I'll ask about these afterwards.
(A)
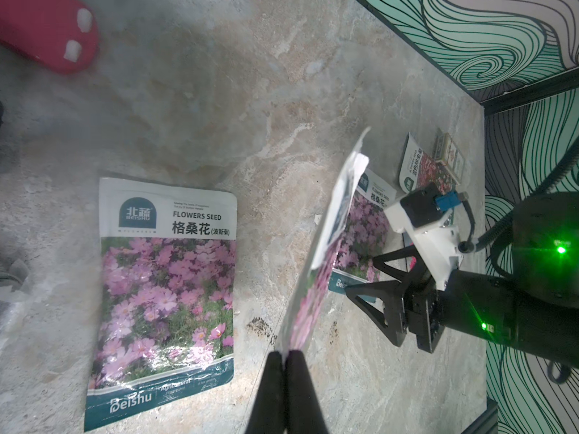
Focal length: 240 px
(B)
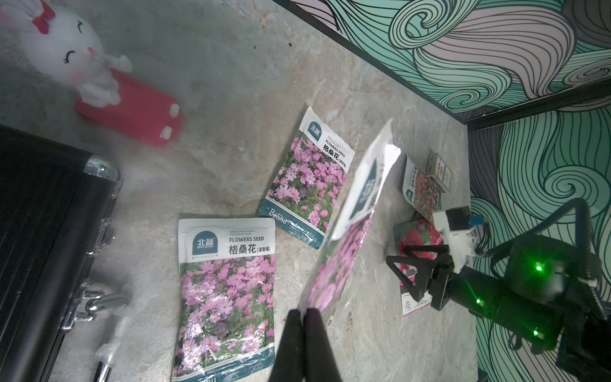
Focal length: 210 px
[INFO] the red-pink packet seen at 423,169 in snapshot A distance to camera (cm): 45.1
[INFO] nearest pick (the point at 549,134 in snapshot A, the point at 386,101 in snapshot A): point at 386,101 in snapshot A
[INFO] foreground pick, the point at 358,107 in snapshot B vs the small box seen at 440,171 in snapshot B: point at 358,107 in snapshot B
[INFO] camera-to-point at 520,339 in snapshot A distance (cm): 20.6
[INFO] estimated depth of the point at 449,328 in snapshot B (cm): 53.3
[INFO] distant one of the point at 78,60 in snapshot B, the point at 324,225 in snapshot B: point at 324,225 in snapshot B
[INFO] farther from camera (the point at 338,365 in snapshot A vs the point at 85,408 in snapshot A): point at 338,365 in snapshot A
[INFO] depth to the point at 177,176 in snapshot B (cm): 22.8
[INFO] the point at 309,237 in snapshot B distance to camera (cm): 31.6
